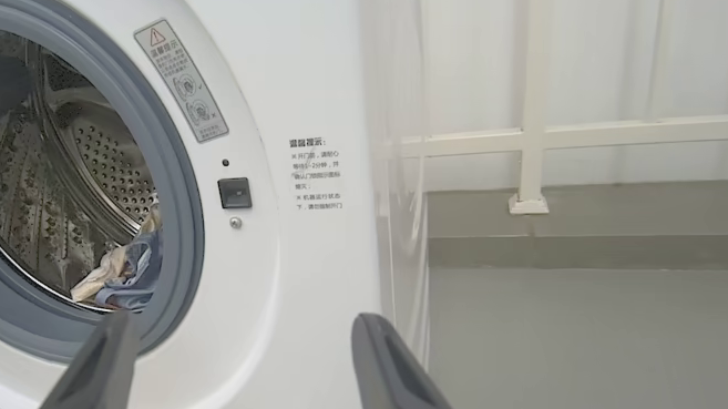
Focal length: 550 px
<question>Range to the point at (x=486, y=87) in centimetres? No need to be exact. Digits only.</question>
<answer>104</answer>
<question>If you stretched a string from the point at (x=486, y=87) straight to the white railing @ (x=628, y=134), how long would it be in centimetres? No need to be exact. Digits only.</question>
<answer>24</answer>
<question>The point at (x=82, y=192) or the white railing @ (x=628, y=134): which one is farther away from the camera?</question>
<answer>white railing @ (x=628, y=134)</answer>
